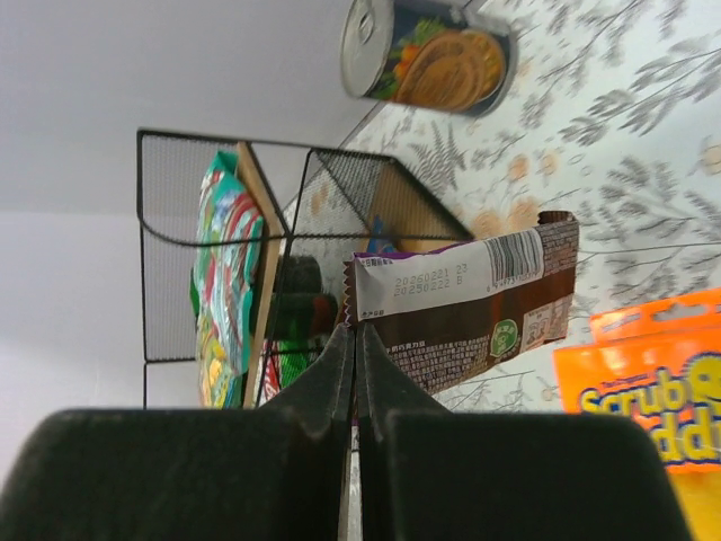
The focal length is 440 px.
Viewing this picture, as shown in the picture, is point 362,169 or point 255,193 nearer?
point 255,193

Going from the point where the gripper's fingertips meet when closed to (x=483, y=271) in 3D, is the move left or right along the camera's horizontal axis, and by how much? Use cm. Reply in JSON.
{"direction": "right", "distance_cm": 4.6}

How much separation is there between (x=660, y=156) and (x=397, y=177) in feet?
0.81

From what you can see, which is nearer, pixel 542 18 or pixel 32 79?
pixel 542 18

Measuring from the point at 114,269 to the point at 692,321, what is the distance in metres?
0.85

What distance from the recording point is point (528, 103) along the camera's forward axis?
0.31 metres

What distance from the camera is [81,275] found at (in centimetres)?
78.0

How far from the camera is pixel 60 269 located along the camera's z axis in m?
0.77

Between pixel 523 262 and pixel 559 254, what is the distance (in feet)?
0.08

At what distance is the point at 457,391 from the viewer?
1.281ft

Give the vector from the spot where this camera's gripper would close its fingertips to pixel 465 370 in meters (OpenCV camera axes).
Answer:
(0.041, 0.016, 0.017)

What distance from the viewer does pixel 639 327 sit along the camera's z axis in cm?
24.4

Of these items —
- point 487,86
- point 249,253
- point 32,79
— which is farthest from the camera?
point 32,79

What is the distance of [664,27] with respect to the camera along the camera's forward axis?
0.753 ft

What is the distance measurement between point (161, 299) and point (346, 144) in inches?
12.08

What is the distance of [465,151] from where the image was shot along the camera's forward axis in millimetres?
373

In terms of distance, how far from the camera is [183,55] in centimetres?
40.9

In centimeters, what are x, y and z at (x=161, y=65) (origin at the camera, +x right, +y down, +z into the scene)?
(-19.1, -20.0, 41.9)

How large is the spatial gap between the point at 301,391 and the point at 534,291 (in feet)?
0.41

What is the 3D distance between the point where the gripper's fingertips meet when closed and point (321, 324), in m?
0.46

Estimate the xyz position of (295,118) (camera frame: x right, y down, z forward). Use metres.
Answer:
(-0.082, -0.197, 0.557)

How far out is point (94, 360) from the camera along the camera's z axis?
30.13 inches

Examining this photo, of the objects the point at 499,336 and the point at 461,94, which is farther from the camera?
the point at 461,94

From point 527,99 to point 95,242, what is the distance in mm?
778

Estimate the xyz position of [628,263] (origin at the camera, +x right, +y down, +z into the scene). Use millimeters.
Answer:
(152, -7, 250)

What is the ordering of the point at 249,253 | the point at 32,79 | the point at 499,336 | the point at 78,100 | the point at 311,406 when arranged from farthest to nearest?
the point at 78,100, the point at 32,79, the point at 249,253, the point at 499,336, the point at 311,406

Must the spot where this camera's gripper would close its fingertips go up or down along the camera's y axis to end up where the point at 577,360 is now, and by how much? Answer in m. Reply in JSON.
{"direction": "down", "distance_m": 0.026}
